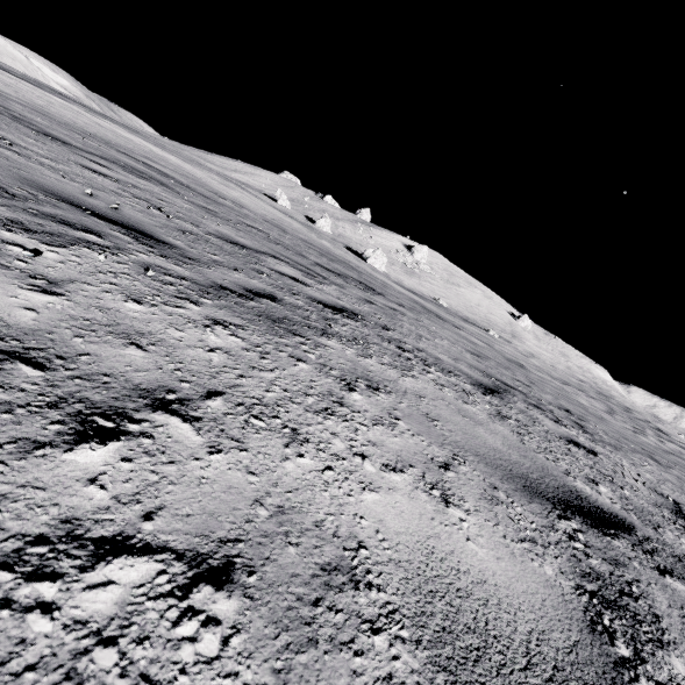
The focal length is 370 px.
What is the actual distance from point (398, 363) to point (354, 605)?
8.33 ft

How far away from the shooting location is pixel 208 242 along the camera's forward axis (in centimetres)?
462

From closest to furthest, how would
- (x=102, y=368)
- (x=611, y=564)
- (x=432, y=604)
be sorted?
(x=432, y=604), (x=102, y=368), (x=611, y=564)

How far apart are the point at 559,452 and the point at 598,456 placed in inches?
52.2

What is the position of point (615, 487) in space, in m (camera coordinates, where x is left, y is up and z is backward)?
(-2.38, -1.26, -3.29)

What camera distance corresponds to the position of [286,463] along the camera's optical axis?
1.29m

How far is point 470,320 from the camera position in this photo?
156 feet

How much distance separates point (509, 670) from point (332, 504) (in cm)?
63

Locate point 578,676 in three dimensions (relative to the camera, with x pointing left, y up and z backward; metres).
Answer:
(-0.68, -0.96, -1.09)

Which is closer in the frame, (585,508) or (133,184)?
(585,508)

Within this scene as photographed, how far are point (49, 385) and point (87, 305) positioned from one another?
65 centimetres

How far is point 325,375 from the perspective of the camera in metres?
2.12

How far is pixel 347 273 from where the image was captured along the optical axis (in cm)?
1117

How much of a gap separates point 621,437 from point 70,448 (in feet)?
35.2

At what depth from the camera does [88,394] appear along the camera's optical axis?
45.4 inches

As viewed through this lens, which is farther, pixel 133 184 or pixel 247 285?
pixel 133 184

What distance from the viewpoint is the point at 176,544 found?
862 mm

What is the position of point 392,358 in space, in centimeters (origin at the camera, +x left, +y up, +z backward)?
(-46, -15, -345)

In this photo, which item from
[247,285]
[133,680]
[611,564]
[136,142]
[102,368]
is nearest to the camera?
[133,680]

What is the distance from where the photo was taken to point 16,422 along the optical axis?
37.4 inches

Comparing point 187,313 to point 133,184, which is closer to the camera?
point 187,313

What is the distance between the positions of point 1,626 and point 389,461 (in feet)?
4.18

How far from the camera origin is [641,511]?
118 inches
